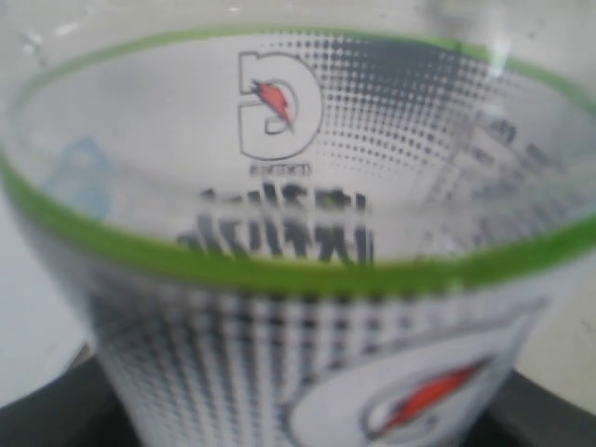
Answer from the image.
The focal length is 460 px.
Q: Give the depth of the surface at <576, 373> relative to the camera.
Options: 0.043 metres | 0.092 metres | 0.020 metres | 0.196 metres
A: 0.196 metres
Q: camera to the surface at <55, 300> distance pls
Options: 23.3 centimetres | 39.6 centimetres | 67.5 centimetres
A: 23.3 centimetres
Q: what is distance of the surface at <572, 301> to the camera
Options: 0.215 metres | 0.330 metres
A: 0.215 metres
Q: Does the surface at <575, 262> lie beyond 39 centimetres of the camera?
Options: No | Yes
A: No
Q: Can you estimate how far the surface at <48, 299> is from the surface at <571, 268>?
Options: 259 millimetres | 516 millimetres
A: 259 millimetres
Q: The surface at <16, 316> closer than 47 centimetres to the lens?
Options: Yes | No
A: Yes
